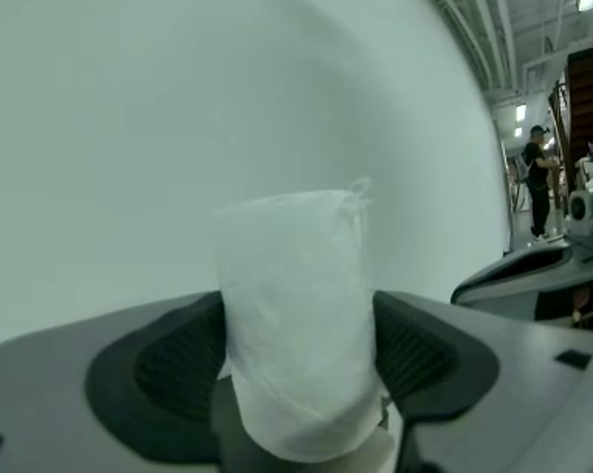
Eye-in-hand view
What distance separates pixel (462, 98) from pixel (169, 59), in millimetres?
1319 millimetres.
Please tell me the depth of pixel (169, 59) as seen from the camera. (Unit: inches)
4.9 inches.
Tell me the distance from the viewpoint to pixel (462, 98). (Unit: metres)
0.883 metres.
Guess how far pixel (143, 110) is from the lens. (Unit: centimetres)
11.9 centimetres.
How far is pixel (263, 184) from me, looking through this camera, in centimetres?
18.1 centimetres.
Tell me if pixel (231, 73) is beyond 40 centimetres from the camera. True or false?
False.
